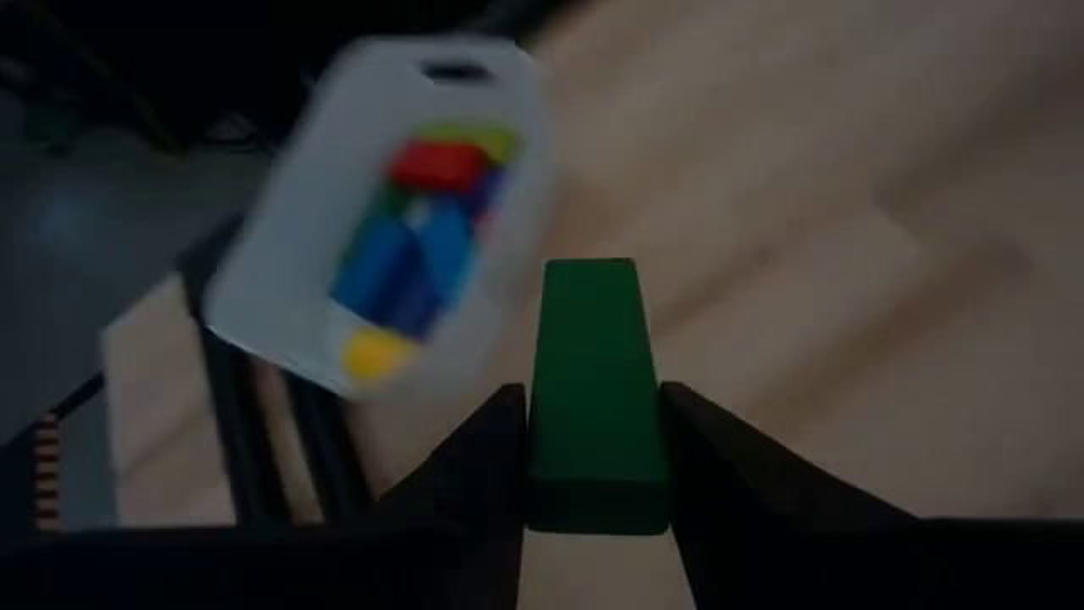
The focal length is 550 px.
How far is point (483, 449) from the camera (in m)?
0.073
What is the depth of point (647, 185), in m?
0.308
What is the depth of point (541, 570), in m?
0.259
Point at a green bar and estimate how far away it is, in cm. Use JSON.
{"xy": [591, 382], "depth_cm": 10.1}
